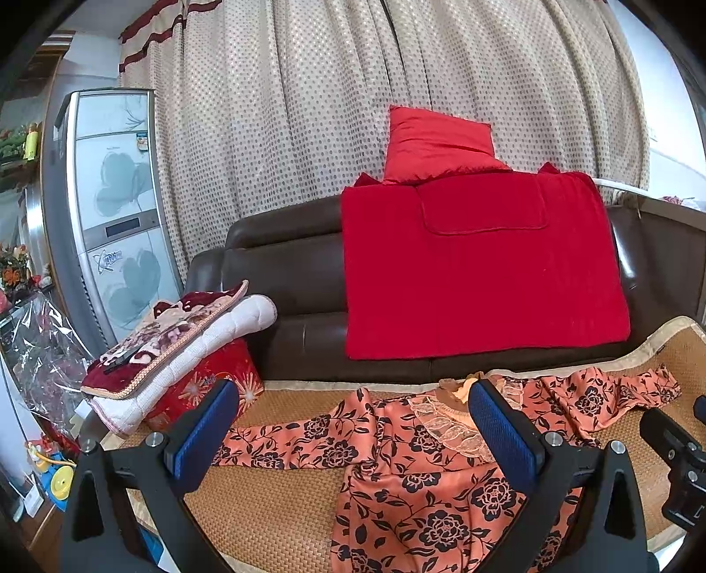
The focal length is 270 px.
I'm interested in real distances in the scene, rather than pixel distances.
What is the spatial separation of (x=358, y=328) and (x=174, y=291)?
38.89 inches

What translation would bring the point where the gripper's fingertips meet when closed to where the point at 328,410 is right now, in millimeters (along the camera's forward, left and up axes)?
(460, 55, -215)

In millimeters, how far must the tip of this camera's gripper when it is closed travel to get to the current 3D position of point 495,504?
369

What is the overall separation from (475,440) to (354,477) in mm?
232

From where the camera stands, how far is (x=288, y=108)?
85.3cm

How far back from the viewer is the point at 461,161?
0.725 metres

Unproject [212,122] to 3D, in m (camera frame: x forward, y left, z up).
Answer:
(0.880, 0.614, 0.795)

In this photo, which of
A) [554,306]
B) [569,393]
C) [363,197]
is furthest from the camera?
[363,197]

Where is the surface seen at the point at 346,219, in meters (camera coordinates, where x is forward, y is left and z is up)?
(0.776, 0.017, 0.247)

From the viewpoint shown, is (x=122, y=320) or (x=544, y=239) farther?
(x=122, y=320)

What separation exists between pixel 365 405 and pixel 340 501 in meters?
0.243

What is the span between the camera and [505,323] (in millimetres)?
613

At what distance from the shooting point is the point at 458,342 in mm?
642

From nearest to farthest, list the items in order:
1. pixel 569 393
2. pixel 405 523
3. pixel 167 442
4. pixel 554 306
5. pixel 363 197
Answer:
1. pixel 167 442
2. pixel 405 523
3. pixel 569 393
4. pixel 554 306
5. pixel 363 197

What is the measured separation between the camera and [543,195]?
2.058 feet

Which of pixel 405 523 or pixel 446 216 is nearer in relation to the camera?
pixel 405 523

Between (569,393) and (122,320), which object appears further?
(122,320)

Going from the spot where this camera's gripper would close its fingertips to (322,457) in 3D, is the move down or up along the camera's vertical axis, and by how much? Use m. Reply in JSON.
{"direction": "down", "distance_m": 0.252}

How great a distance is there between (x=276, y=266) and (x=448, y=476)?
0.744 metres

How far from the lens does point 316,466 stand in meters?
0.423

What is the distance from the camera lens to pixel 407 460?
1.352ft

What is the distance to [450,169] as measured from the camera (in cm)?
72.4

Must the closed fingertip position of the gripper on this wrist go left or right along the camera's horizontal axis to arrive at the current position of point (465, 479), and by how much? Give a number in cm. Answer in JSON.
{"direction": "right", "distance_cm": 18.3}

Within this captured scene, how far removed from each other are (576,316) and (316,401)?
2.418 ft

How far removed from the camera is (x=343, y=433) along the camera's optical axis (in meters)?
0.497

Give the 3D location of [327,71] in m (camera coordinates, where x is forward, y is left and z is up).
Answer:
(0.775, 0.099, 0.915)

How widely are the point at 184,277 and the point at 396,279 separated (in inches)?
41.47
